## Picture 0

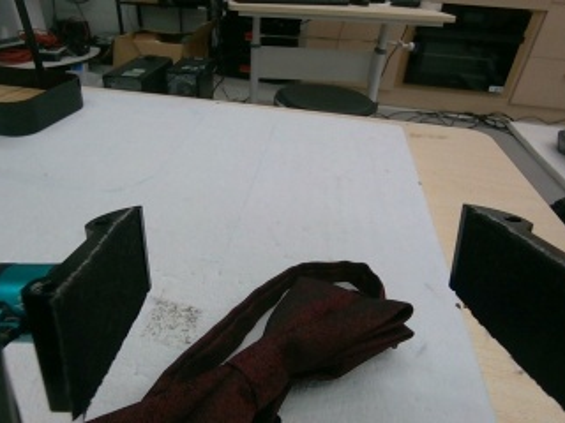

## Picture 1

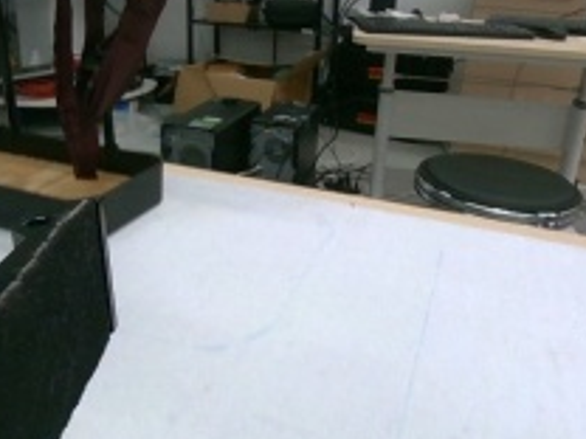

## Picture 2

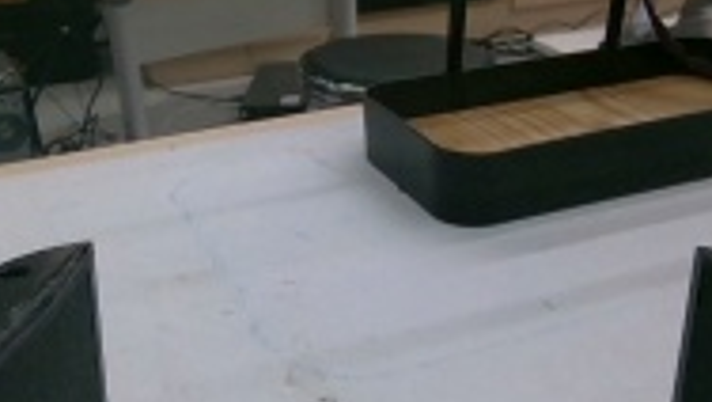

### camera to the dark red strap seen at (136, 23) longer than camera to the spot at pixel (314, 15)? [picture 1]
No

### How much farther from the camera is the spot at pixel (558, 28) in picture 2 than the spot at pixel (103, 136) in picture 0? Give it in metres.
2.842 meters

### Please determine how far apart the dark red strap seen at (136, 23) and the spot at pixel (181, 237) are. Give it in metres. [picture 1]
0.135 meters

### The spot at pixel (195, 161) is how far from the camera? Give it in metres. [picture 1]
1.742 meters

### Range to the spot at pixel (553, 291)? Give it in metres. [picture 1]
0.358 meters

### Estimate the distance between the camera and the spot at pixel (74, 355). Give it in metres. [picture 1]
0.087 meters

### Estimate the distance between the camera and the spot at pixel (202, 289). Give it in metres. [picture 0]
0.190 meters

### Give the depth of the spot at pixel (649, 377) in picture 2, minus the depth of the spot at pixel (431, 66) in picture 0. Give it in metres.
-2.270 meters

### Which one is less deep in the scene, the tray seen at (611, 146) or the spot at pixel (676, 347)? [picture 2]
The spot at pixel (676, 347)

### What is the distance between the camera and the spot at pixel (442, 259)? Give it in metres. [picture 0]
0.226 meters

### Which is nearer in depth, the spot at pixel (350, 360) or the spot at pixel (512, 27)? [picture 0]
The spot at pixel (350, 360)

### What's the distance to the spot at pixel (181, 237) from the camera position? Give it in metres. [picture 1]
0.395 meters

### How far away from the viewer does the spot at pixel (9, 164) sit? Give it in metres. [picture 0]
0.277 meters

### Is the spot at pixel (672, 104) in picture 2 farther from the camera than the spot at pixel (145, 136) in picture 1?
No

